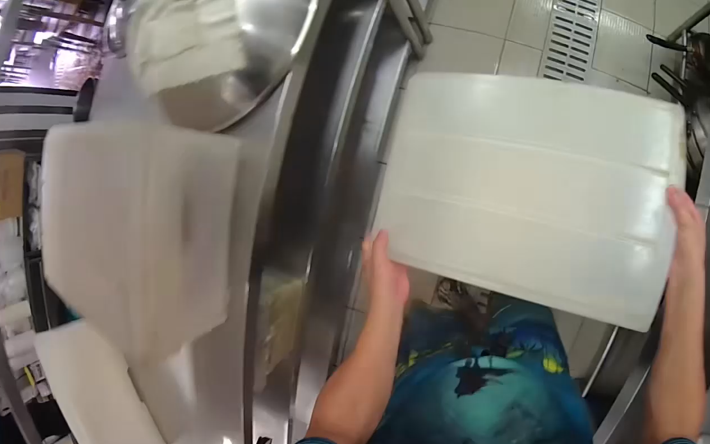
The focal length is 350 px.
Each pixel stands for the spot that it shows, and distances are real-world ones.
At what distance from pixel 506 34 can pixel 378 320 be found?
119.3 centimetres

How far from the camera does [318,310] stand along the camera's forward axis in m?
1.142

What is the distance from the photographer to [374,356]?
0.441 metres

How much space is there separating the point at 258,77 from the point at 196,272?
0.306m

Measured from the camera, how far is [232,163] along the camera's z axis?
0.515 metres

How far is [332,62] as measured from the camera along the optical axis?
77.3 cm

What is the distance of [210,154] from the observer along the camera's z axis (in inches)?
17.59

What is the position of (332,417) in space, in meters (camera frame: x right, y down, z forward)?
(-0.036, 0.240, 0.383)

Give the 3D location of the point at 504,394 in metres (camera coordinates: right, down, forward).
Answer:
(0.159, 0.190, 0.321)

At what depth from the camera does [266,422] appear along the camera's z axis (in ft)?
3.178

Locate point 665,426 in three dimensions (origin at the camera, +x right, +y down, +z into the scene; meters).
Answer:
(0.348, 0.235, 0.221)

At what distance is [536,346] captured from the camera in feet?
1.639

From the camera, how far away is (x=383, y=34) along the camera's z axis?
1.022 m

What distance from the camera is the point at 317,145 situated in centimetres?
80.4

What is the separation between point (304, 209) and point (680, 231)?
0.753m

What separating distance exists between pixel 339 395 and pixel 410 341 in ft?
0.924
